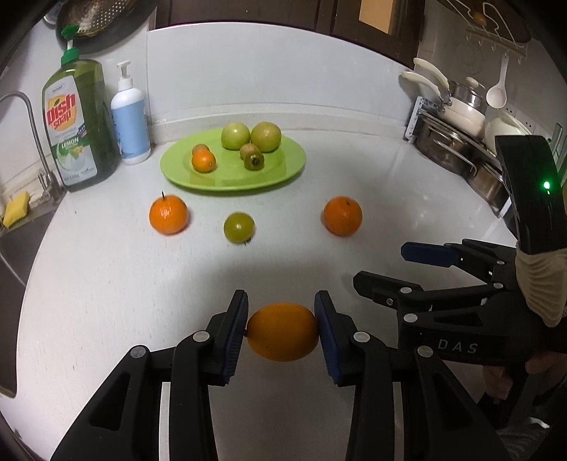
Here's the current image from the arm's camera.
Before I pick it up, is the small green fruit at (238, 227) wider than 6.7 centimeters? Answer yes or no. No
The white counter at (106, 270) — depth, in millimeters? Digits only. 163
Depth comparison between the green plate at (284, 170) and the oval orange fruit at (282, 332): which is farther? green plate
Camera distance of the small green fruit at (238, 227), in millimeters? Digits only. 191
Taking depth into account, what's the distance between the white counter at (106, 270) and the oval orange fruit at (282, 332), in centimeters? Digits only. 18.6
